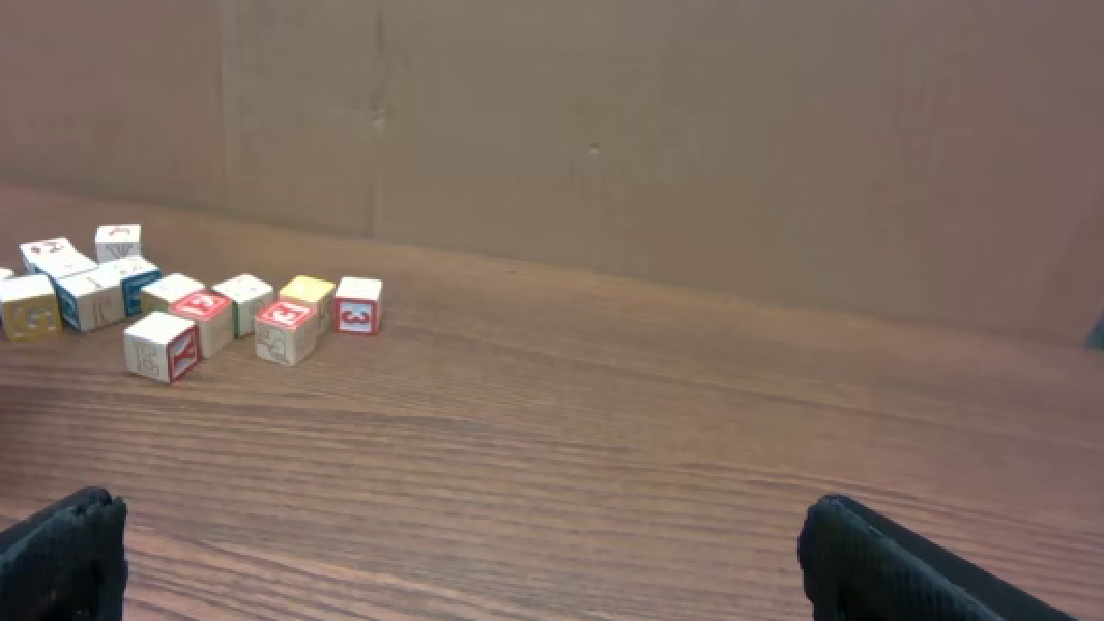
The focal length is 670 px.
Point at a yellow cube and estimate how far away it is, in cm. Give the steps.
Pixel: (27, 303)
Edge pixels: (23, 278), (35, 337)
Apparent size = sqrt((35 - 23)**2 + (337 - 278)**2) = 60 px
Actual size ~ 3.9 cm
Depth = focal length * actual size / apparent size = 670 * 3.9 / 60 = 43.5 cm
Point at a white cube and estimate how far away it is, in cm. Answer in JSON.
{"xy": [249, 292], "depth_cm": 45.8}
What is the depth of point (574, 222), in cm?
61.1
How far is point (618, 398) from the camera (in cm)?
44.7
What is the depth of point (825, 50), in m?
0.525
